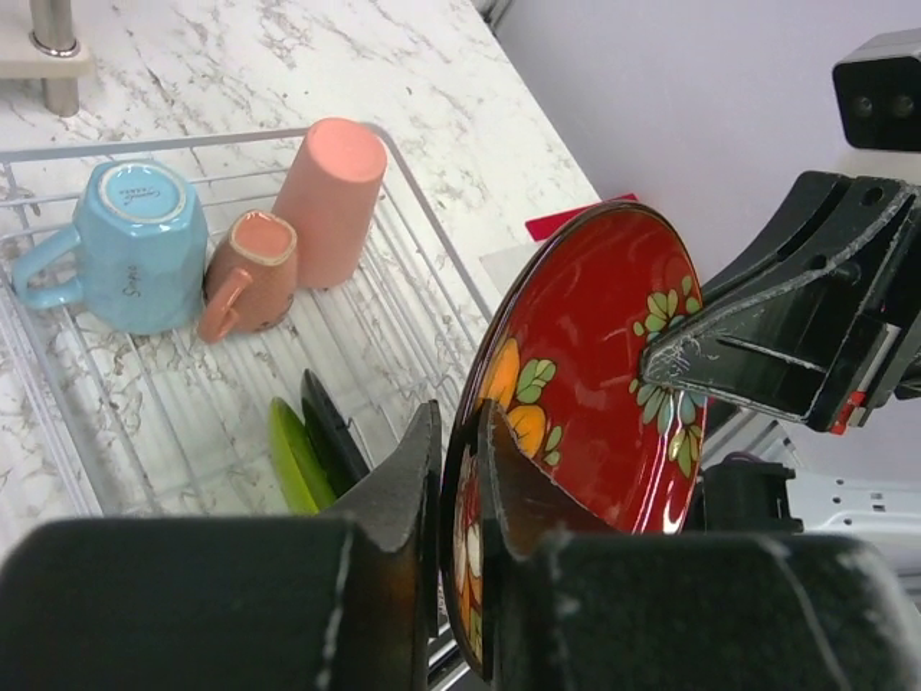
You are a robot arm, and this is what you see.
in the picture, is the dark red flowered plate at (619,439) down or up relative to the light blue cup? Down
The dark red flowered plate at (619,439) stays where it is. Does the small salmon mug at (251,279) need to move up or down in the image to get there? Down
From this view, does the small salmon mug appear wider than 11cm? No
Relative to where the dark red flowered plate at (619,439) is, is the light blue cup closer to the lens or farther from it? Farther
